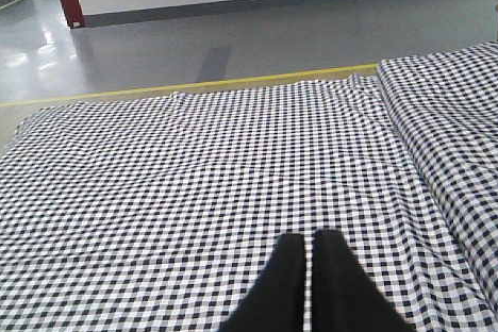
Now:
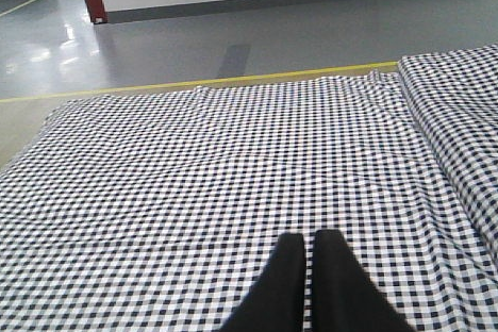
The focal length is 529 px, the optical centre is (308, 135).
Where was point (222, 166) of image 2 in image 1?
[198, 175]
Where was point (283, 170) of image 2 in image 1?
[260, 178]
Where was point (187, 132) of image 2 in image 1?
[163, 140]
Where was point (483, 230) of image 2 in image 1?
[461, 237]
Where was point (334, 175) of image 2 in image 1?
[312, 182]
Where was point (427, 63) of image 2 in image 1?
[405, 66]
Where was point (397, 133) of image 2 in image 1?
[376, 138]
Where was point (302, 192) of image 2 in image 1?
[280, 200]
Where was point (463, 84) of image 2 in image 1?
[441, 88]
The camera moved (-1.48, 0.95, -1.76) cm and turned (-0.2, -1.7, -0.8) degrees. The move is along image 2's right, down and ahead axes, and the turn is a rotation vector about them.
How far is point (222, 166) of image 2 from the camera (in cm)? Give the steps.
Match in image 1: (198, 175)
Lens distortion: small
With the camera's turn undone = (198, 175) rotated by (0.2, 1.7, 0.8) degrees = (214, 171)
Shift in x = 214 - 222 = -8 px, too small to triangulate
Depth by eye ≈ 110.4 cm
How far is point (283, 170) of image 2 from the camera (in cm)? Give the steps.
Match in image 1: (260, 178)
Lens distortion: small
With the camera's turn undone = (260, 178) rotated by (0.2, 1.7, 0.8) degrees = (275, 175)
Shift in x = 275 - 283 = -8 px, too small to triangulate
Depth by eye ≈ 105.7 cm
